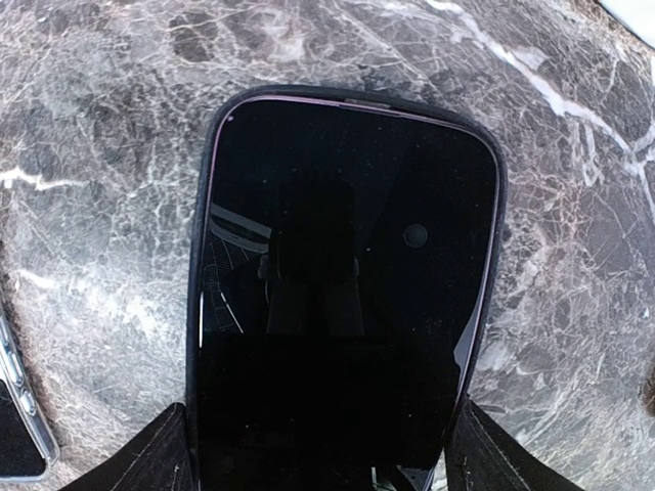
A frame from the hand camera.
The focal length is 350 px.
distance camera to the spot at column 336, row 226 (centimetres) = 8.8
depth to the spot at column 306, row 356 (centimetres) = 9.0
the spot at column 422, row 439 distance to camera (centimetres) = 9.3
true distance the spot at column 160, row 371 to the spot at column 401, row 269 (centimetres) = 7.7
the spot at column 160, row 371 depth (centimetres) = 9.5
